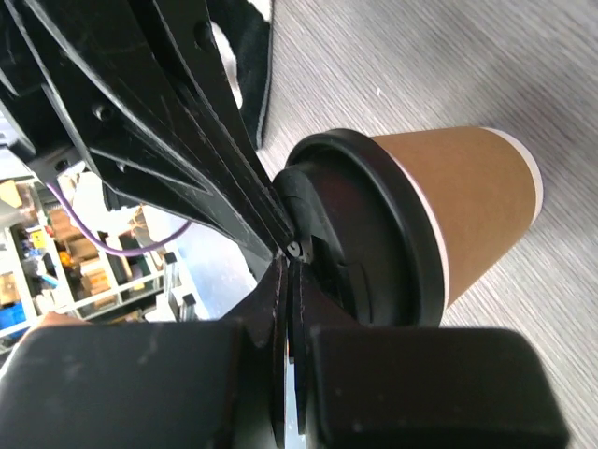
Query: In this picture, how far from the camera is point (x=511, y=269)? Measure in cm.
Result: 18.7 cm
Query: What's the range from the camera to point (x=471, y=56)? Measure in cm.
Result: 17.0 cm
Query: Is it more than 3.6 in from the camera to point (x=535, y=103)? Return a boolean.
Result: true
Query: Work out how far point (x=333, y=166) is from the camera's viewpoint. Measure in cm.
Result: 12.2 cm
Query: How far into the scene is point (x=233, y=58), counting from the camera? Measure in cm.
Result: 32.1 cm
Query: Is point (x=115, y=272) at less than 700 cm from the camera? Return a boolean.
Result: true
